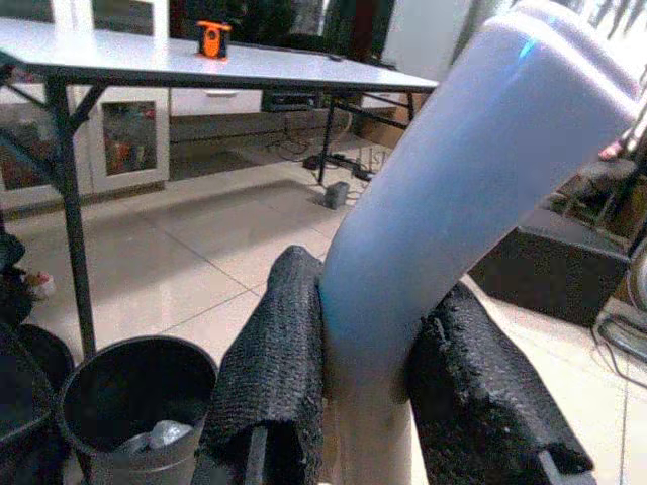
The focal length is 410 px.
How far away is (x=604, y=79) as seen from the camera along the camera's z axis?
0.193 ft

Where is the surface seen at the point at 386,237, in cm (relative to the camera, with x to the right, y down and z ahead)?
(1.0, 0.0, 6.5)

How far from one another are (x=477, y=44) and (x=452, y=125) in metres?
0.014

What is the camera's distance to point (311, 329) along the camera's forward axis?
0.211 ft

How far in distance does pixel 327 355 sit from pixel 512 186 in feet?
0.142

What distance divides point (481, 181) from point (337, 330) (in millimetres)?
35

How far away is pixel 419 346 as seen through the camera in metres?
0.071

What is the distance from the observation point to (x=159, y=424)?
29.66 inches

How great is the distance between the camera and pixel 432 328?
0.069 m

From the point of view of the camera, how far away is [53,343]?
32.82 inches

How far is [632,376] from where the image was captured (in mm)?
1152

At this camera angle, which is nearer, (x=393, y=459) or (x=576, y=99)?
(x=576, y=99)

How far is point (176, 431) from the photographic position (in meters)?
0.733

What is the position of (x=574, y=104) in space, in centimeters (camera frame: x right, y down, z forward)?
(3.6, -1.9, 5.8)

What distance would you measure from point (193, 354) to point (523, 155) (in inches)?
28.94

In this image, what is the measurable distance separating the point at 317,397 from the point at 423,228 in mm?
29

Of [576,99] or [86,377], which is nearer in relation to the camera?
[576,99]

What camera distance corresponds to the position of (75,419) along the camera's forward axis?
0.628 m

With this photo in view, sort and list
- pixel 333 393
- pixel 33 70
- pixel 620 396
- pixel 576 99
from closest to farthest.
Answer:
pixel 576 99 < pixel 333 393 < pixel 33 70 < pixel 620 396

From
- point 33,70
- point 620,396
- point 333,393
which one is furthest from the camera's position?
point 620,396

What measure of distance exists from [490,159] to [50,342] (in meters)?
0.992

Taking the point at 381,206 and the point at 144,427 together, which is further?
the point at 144,427

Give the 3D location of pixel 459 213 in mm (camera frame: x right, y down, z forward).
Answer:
(21, -4, 62)
